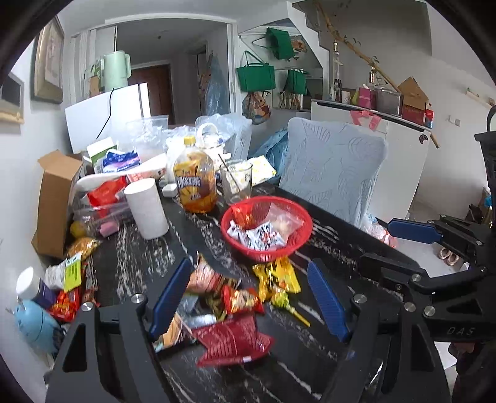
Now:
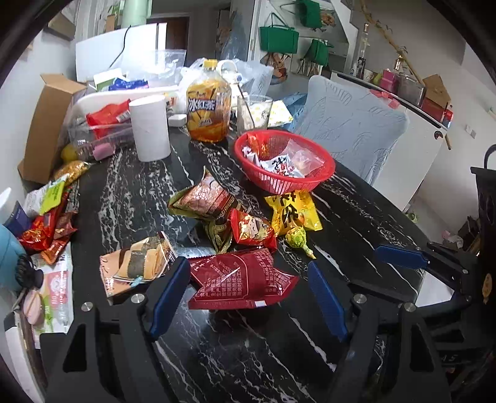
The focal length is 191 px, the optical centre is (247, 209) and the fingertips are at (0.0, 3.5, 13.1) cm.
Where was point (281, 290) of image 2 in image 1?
[263, 347]
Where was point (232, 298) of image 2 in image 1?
[227, 358]
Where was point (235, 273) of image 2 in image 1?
[228, 339]
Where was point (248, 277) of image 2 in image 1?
[236, 342]
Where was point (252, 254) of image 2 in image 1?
[240, 325]
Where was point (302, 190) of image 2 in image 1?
[282, 257]
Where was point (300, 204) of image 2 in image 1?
[281, 271]
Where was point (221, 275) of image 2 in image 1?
[220, 340]
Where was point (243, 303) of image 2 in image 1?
[235, 361]
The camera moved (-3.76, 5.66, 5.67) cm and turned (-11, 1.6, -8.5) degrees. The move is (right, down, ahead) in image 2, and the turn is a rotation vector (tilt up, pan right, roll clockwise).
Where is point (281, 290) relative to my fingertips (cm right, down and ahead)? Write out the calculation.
Match in image 1: (263, 347)
Lens distortion: too large to triangulate
Depth ~ 14.7 cm
Right of the camera ~ 2.9 cm
Down from the camera ~ 6.7 cm
Offset = (right, down, depth) - fingertips = (2.9, 6.7, 14.7) - (0.0, 3.5, 13.1) = (2.9, 3.2, 1.6) cm
Between the fingers? no
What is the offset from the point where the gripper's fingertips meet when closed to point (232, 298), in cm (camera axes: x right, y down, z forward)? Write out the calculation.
Match in image 1: (227, 358)
Lens distortion: too large to triangulate
Depth ~ 13.3 cm
Right of the camera ~ -1.1 cm
Down from the camera ~ 6.8 cm
Offset = (right, down, depth) - fingertips = (-1.1, 6.8, 13.3) - (0.0, 3.5, 13.1) = (-1.1, 3.3, 0.2) cm
Between the fingers? no
